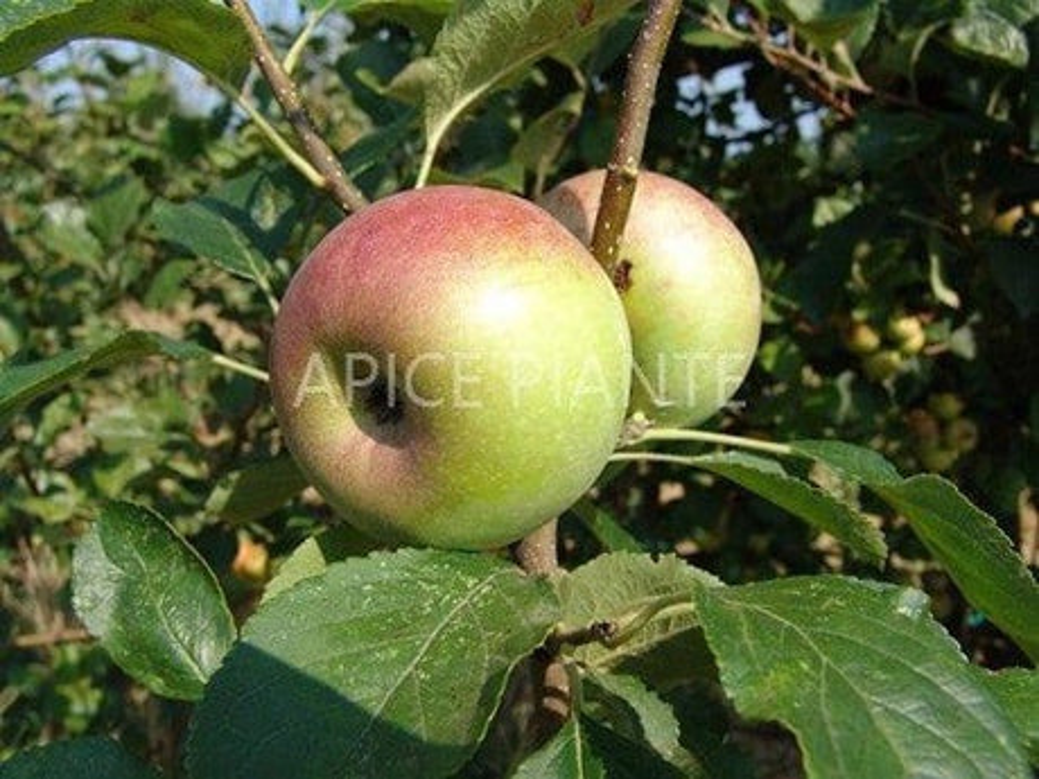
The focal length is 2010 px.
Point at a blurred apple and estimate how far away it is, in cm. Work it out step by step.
Position in the image: (676, 294)
Edge pixels: (604, 172), (719, 407)
Size in pixels = √((719 − 604)² + (407 − 172)²) = 262 px
Real size ≈ 5.9 cm
Distance from the camera = focal length × real size / size in pixels = 2010 × 5.9 / 262 = 45.3 cm
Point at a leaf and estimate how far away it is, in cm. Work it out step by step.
Position in the image: (150, 601)
Edge pixels: (100, 515), (202, 689)
Size in pixels = √((202 − 100)² + (689 − 515)²) = 202 px
Real size ≈ 4.5 cm
Distance from the camera = focal length × real size / size in pixels = 2010 × 4.5 / 202 = 44.8 cm
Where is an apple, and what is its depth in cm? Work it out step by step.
Position in the image: (452, 366)
Edge pixels: (448, 547), (452, 186)
Size in pixels = √((452 − 448)² + (547 − 186)²) = 361 px
Real size ≈ 7.0 cm
Distance from the camera = focal length × real size / size in pixels = 2010 × 7.0 / 361 = 39.0 cm
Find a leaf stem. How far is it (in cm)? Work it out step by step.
Position in the image: (714, 439)
Edge pixels: (644, 432), (793, 452)
Size in pixels = √((793 − 644)² + (452 − 432)²) = 150 px
Real size ≈ 3.4 cm
Distance from the camera = focal length × real size / size in pixels = 2010 × 3.4 / 150 = 45.6 cm
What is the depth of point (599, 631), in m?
0.409
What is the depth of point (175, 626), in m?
0.444
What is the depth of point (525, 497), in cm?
39.2
